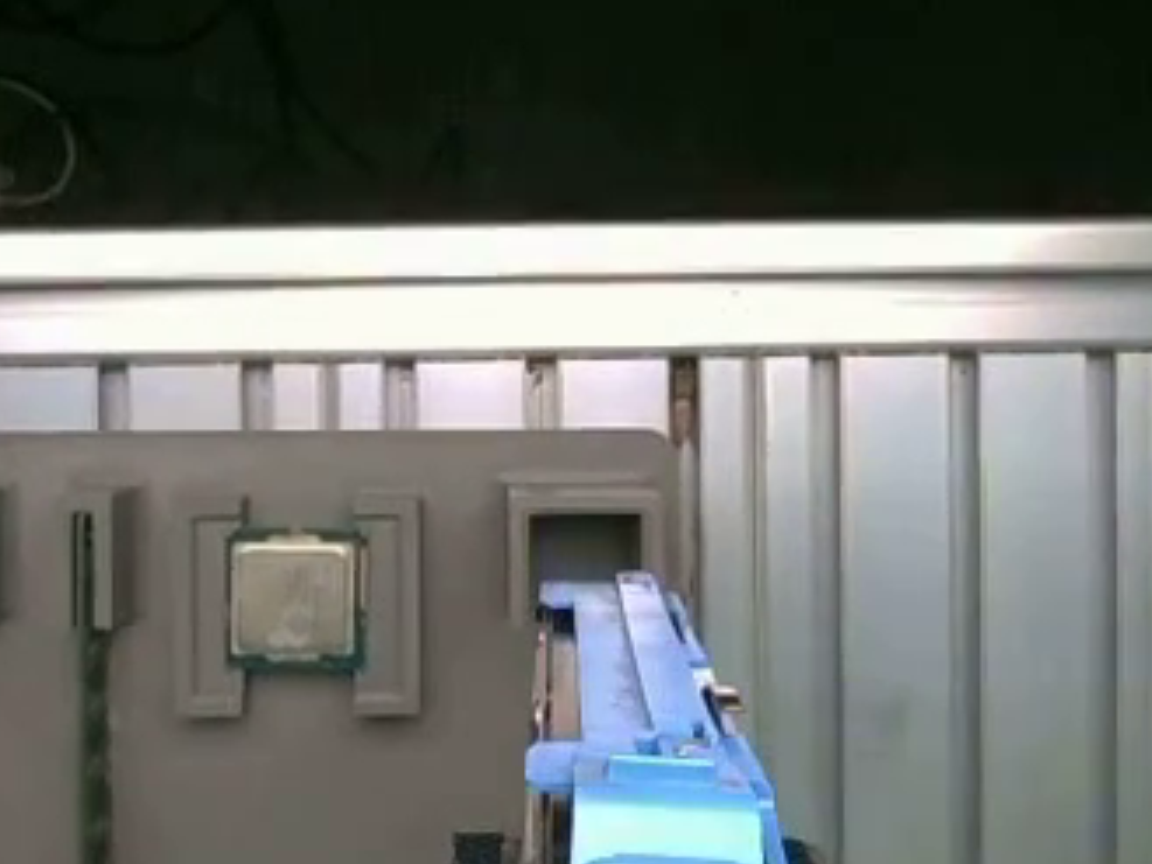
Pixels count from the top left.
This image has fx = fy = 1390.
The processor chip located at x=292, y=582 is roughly 34 mm across.
